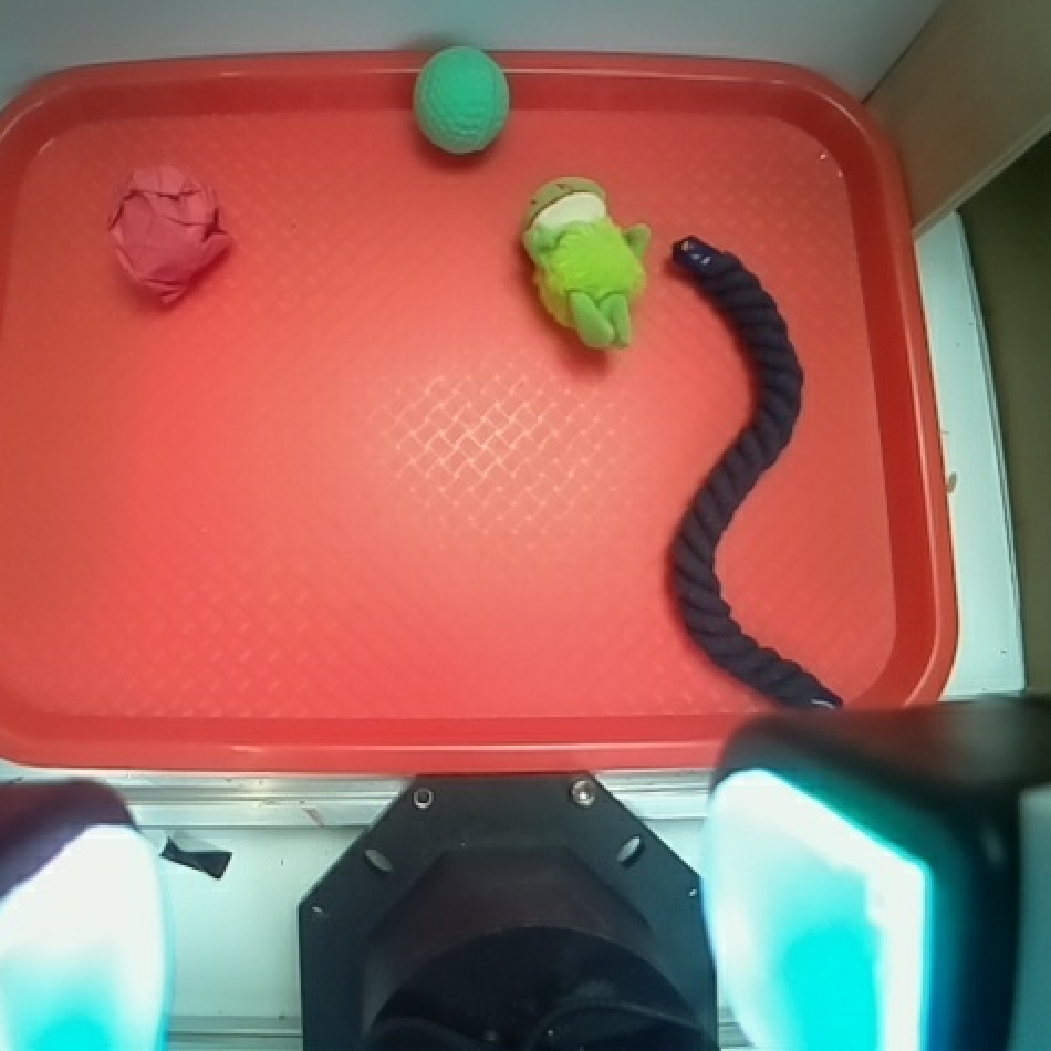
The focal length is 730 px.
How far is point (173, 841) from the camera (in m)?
0.285
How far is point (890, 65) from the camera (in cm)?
30.5
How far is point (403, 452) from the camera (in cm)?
30.2
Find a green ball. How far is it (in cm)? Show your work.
Pixel: (461, 96)
Edges: (462, 47), (462, 153)
Size in pixels = 153 − 47 = 106 px
Physical size ≈ 4.3 cm
Depth = focal length × physical size / size in pixels = 730 × 4.3 / 106 = 29.6 cm
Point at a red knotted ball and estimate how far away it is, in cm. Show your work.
Pixel: (164, 231)
Edges: (124, 273), (203, 186)
Size in pixels = √((203 − 124)² + (273 − 186)²) = 118 px
Physical size ≈ 4.6 cm
Depth = focal length × physical size / size in pixels = 730 × 4.6 / 118 = 28.5 cm
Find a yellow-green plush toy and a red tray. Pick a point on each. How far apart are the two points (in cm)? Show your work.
Yellow-green plush toy: at (587, 264), depth ≈ 28.3 cm
Red tray: at (326, 731), depth ≈ 28.3 cm
Gap across the image ≈ 20.8 cm
Depth gap = 28.3 − 28.3 = 0.0 cm
Distance = √(gap across the image² + depth gap²) = √(20.8² + 0.0²) = 20.8 cm
